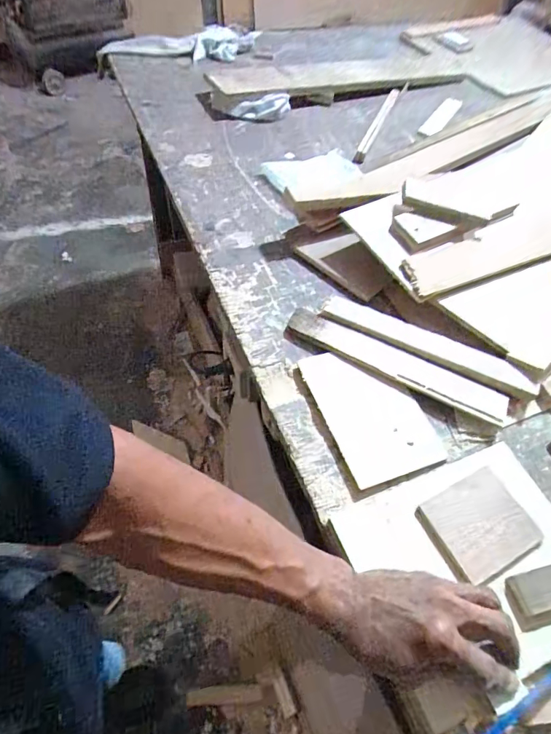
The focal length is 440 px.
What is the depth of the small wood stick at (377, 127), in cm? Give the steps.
Opposite edges: (407, 82), (357, 165)
Real size ~ 18.5 cm
Size in the image = sqrt((407 - 357)**2 + (165 - 82)**2) = 97 px
Distance = focal length * real size / size in the image = 440 * 18.5 / 97 = 83.9 cm
